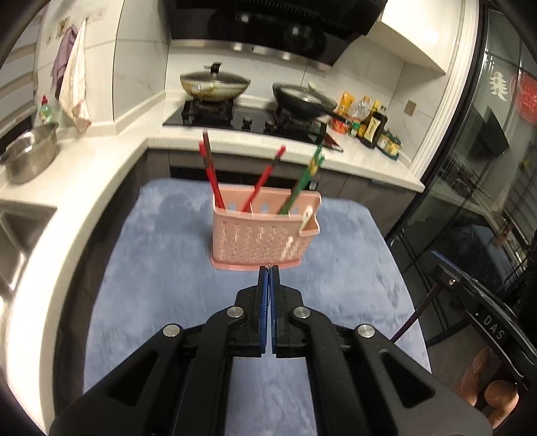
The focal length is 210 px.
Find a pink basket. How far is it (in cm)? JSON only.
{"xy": [250, 239], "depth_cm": 33.2}
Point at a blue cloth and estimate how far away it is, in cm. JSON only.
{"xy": [161, 279], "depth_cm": 32.7}
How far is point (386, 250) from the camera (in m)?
0.522
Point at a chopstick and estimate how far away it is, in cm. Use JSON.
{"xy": [273, 164], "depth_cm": 31.8}
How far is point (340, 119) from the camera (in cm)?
65.1
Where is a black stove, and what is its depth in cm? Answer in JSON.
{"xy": [198, 112], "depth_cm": 77.1}
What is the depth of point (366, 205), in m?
0.952
